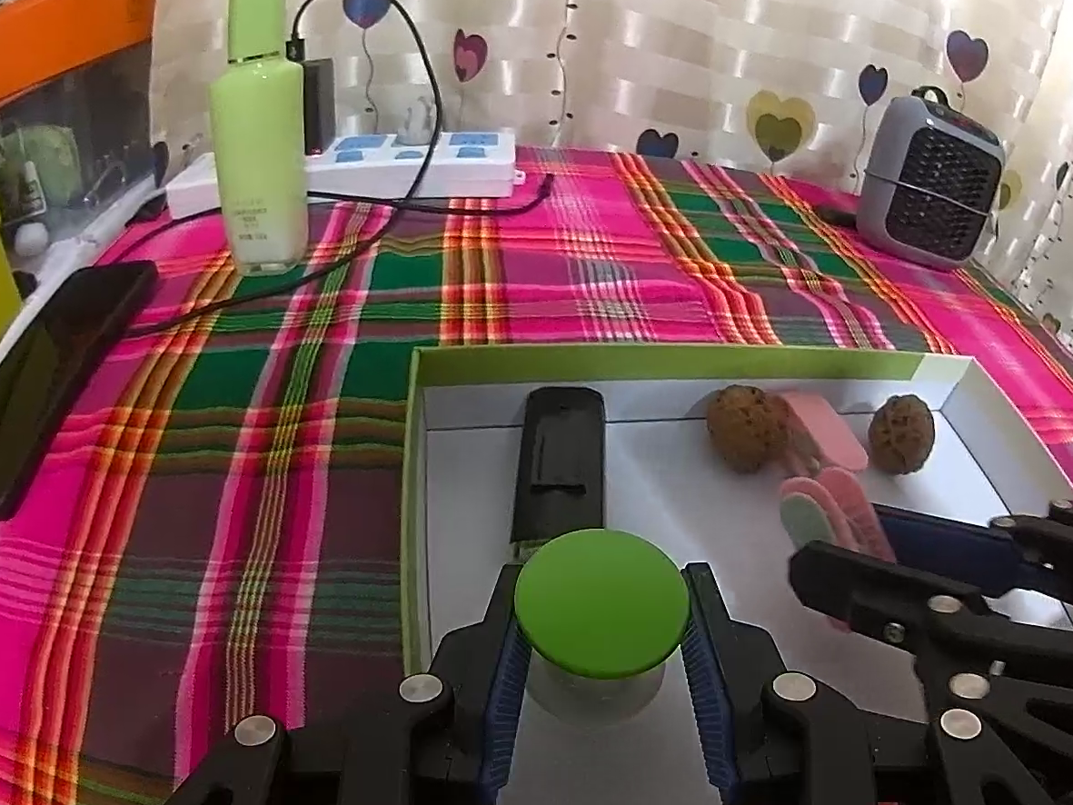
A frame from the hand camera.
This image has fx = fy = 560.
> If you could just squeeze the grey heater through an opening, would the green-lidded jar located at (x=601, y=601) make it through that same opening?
Yes
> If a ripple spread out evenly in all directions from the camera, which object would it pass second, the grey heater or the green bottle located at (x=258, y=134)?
The grey heater
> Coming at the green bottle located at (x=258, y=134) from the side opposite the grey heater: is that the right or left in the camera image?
Left
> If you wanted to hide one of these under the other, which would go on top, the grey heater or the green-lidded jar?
The grey heater
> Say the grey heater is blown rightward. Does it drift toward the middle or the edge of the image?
The edge
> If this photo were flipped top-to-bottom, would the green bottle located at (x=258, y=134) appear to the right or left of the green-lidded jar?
Left
